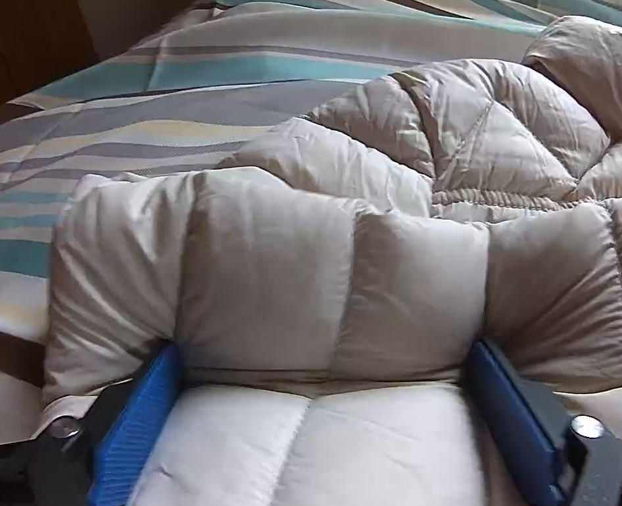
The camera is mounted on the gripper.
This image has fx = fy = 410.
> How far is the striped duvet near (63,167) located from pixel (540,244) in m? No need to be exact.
about 0.25 m
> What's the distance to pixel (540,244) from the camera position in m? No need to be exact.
about 0.10 m
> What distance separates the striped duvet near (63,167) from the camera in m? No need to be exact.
about 0.22 m
